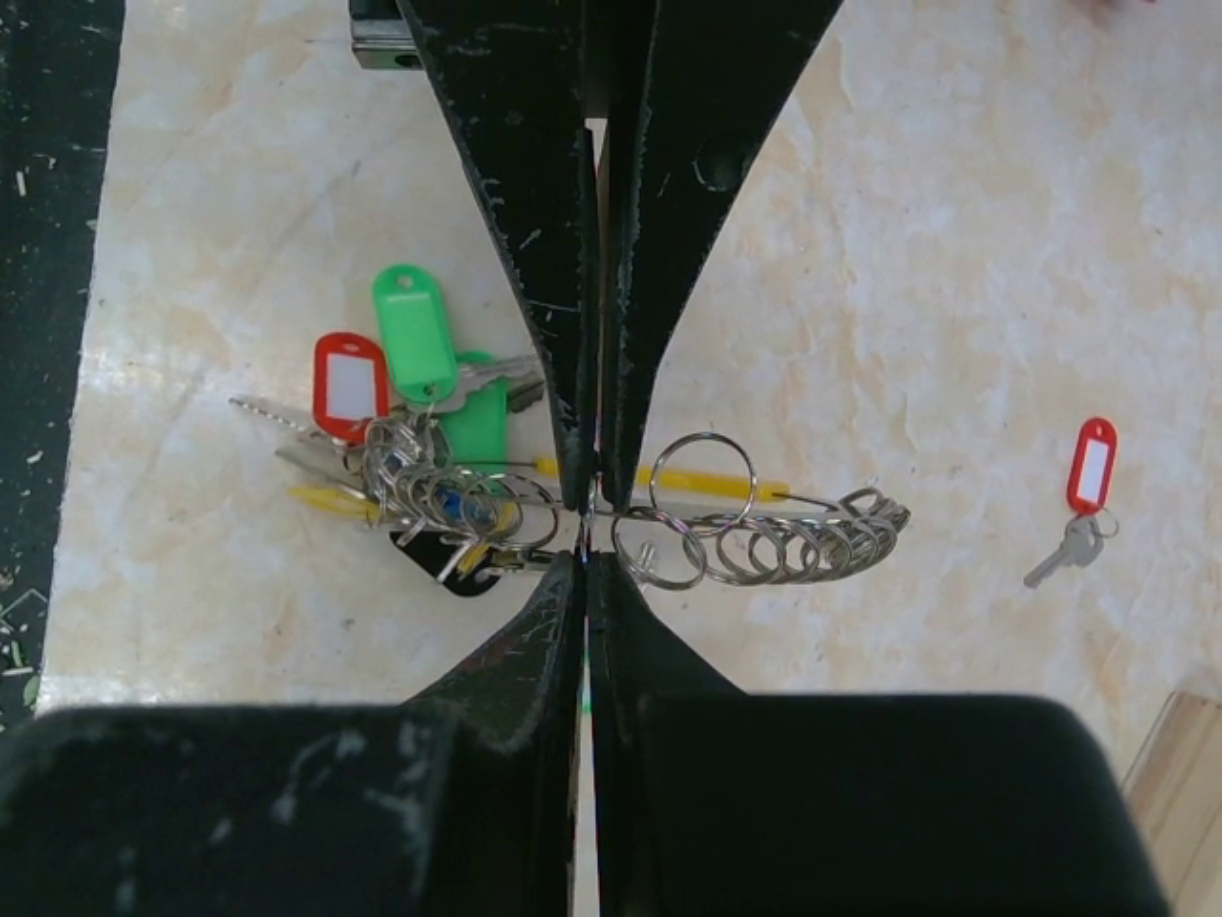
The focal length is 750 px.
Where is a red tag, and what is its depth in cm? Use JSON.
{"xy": [350, 363], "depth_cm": 24.6}
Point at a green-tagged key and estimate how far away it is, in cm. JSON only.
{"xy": [409, 306], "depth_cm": 24.3}
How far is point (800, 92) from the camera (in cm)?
30.3
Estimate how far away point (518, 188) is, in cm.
9.8
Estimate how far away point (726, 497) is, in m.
0.30
